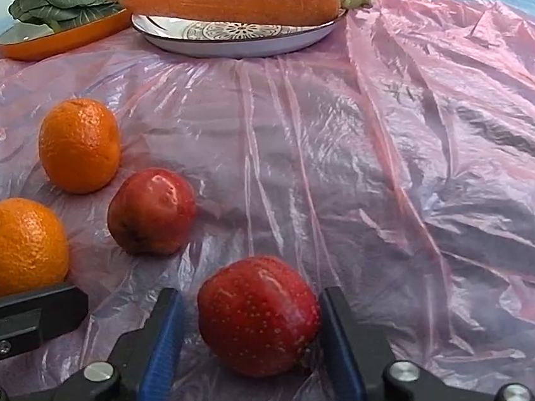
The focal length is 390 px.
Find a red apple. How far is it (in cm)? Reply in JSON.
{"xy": [151, 213], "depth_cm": 12.9}
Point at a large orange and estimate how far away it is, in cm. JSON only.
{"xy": [14, 245], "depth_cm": 11.6}
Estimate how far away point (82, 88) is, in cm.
23.3
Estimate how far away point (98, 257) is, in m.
0.140
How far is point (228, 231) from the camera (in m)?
0.140
